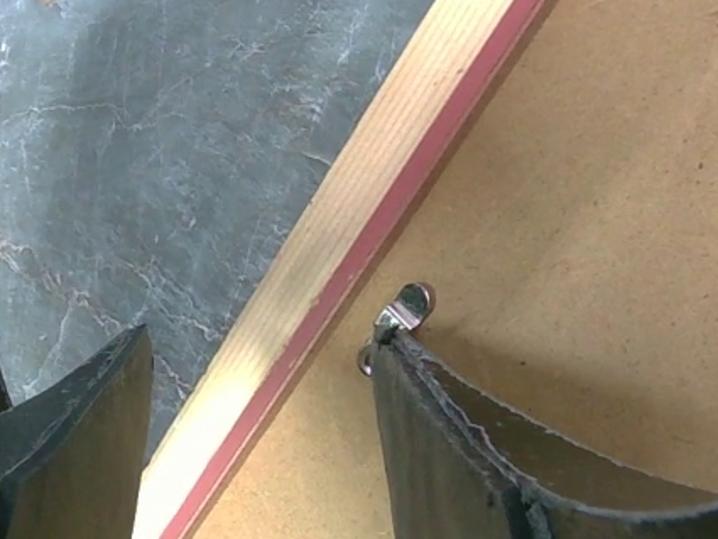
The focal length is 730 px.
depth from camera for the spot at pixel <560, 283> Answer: 148 mm
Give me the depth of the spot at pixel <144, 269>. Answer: 216 mm
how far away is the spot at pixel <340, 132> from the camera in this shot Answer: 180 mm
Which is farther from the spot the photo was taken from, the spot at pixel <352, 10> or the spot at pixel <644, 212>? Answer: The spot at pixel <352, 10>
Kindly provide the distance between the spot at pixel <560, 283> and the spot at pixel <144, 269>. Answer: 124 mm
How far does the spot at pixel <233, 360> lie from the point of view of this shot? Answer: 173 mm
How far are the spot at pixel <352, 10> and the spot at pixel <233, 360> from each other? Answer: 91 mm
